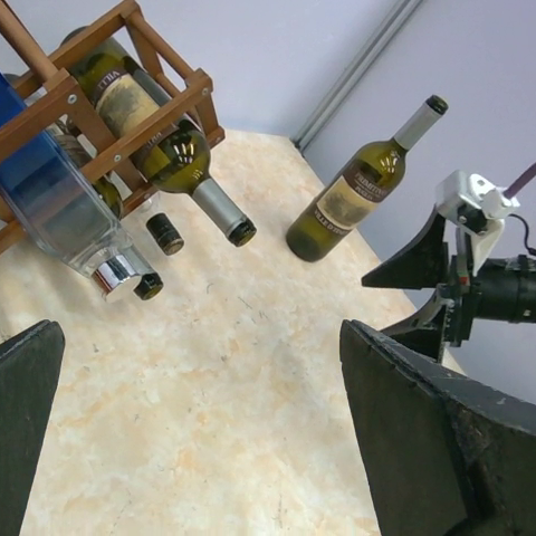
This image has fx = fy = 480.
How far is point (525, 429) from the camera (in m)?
0.068
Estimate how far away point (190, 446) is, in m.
0.477
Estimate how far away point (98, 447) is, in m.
0.433
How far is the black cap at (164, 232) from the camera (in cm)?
59.4
